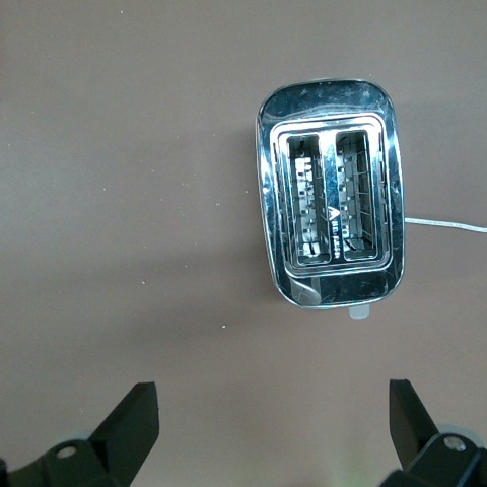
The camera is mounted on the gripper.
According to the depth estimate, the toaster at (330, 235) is 17.3 in from the camera.
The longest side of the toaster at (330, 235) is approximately 9.7 in.
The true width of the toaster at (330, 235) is 6.1 in.
